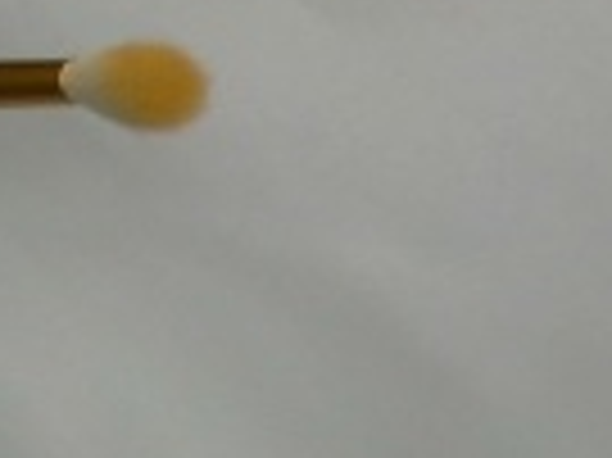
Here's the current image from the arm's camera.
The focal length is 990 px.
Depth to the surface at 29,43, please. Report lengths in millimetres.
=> 312 millimetres.
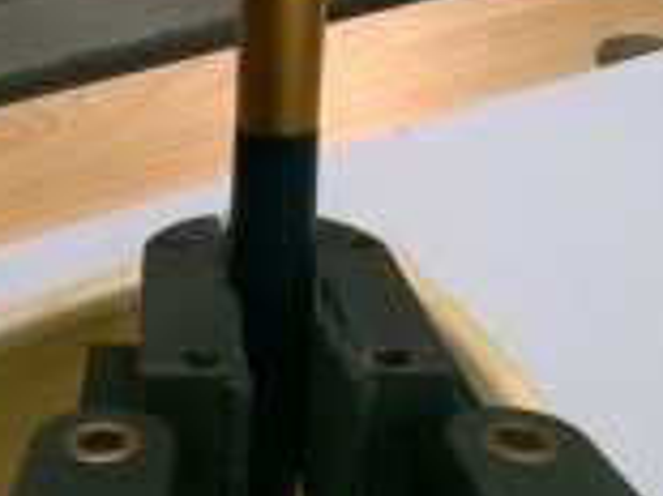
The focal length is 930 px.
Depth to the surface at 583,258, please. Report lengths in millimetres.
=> 308 millimetres.
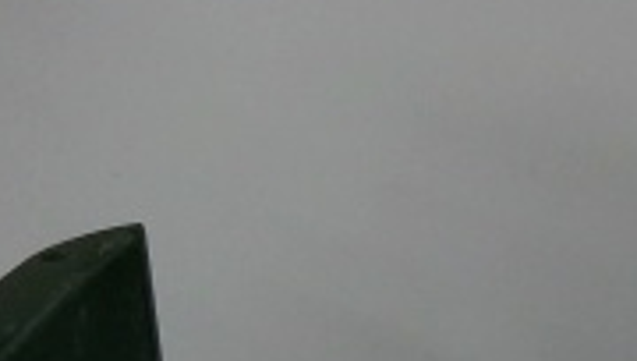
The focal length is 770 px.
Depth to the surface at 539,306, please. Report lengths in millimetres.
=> 163 millimetres.
